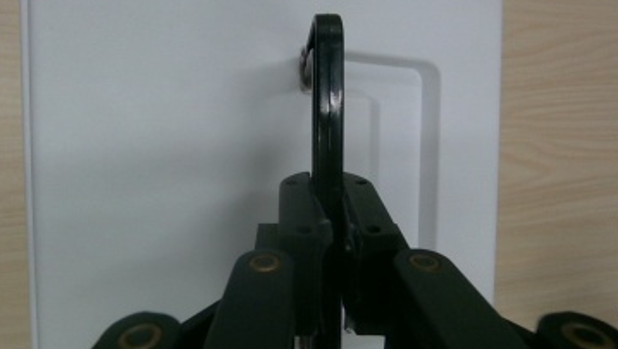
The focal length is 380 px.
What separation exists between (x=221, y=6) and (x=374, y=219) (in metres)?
0.165

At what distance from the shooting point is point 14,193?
0.741 ft

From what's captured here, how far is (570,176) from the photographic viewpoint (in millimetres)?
381

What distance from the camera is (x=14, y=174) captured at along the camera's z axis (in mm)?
225

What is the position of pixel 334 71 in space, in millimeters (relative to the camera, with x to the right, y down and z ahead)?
(6, -26, 95)

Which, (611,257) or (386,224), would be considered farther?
(611,257)

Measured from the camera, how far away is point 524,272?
0.372 meters

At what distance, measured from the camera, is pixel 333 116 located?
96mm

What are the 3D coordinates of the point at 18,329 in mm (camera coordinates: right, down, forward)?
(-193, 103, 233)

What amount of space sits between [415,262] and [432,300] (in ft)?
0.039

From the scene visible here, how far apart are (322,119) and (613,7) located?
431 millimetres

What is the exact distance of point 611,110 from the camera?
39.1 centimetres

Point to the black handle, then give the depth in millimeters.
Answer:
[327,104], 95 millimeters

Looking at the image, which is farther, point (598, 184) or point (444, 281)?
point (598, 184)

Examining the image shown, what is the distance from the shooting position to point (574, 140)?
37.8cm

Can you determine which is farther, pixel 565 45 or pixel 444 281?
pixel 565 45

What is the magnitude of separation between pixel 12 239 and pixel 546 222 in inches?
17.62

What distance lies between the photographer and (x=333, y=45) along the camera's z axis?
0.094 metres
